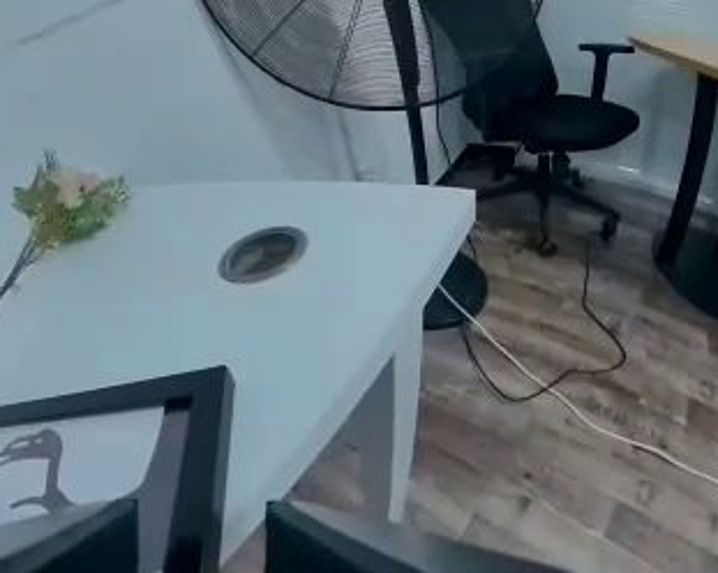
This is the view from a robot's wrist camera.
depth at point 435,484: 0.802 meters
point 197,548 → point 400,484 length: 0.456 meters
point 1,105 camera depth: 0.313 meters
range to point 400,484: 0.485 meters
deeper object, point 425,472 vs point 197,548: point 425,472
